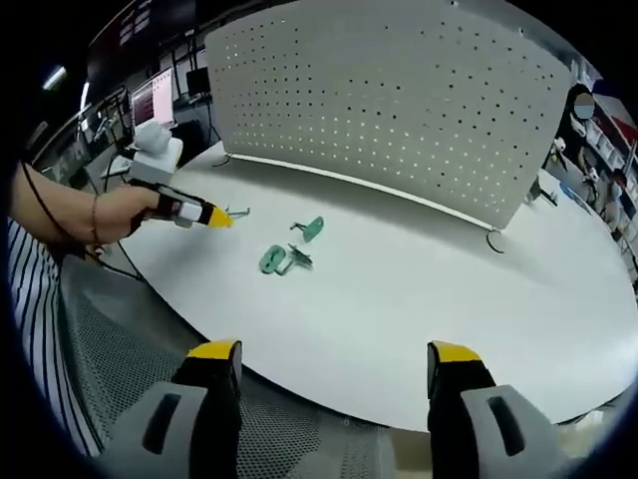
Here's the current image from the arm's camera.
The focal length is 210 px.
Please verify whether the lens is less than 0.7 m from the spot at pixel 287,205.
Yep.
Which one is closer up, the spot at pixel 477,218 or the spot at pixel 259,308?
spot at pixel 259,308
Compute the depth of the spot at pixel 158,233 in camera coordinates. Give it in meters. Leave out the unit.
0.332
Which is the closer of the two, the spot at pixel 347,242 or the spot at pixel 314,131?
spot at pixel 347,242
what depth is the spot at pixel 396,121 at
Give it in meters. Leave out the unit.
0.287
